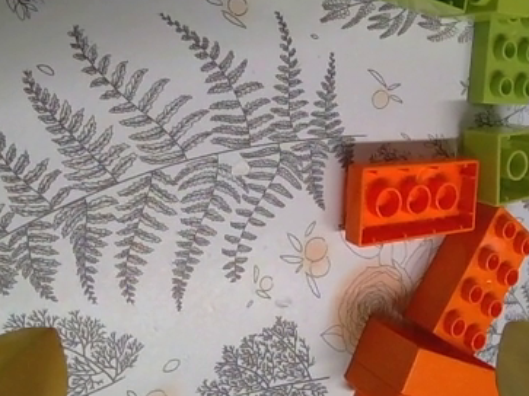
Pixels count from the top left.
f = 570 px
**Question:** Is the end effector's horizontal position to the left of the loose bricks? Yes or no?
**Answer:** Yes

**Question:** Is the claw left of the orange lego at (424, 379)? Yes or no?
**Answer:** Yes

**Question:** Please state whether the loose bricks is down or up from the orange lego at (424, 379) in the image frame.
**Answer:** Up

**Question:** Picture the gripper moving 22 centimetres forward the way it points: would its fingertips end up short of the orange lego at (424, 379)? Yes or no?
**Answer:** No

